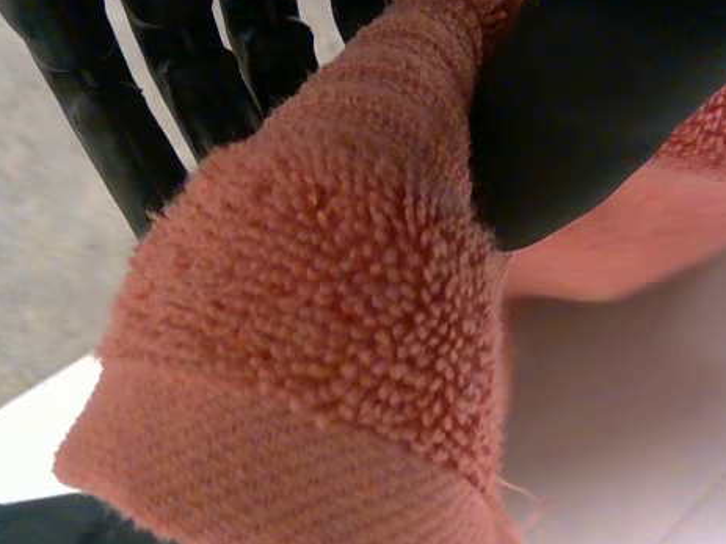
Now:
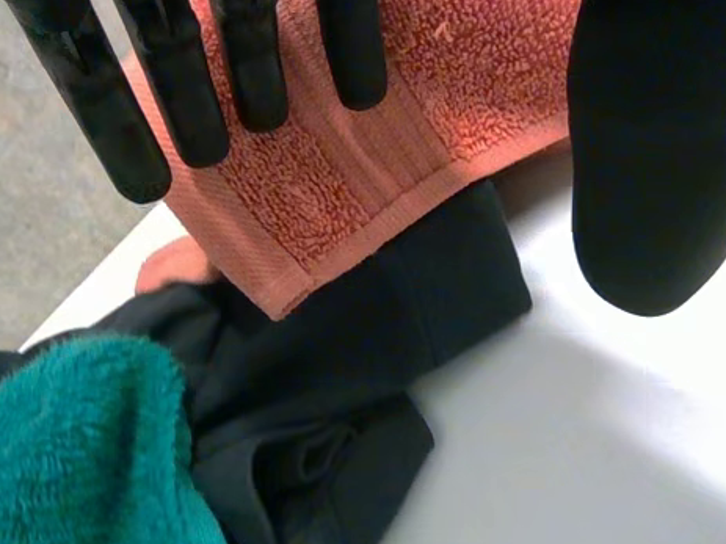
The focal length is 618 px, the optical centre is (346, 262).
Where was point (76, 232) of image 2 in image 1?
[6, 366]
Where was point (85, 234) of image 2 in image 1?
[14, 369]
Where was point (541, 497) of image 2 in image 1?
out of view
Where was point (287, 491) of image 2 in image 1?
out of view
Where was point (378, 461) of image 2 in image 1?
out of view
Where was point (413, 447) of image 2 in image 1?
out of view
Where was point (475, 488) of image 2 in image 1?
out of view
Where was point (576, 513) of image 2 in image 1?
out of view
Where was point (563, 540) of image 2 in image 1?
out of view
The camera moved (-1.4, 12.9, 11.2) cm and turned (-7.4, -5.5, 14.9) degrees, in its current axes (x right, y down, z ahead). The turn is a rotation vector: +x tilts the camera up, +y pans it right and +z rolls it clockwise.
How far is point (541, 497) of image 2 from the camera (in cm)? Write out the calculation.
In image 1: out of view, so can't triangulate
Depth ≈ 13.5 cm
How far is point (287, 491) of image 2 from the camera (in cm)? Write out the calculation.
In image 1: out of view, so can't triangulate
Depth ≈ 15.5 cm
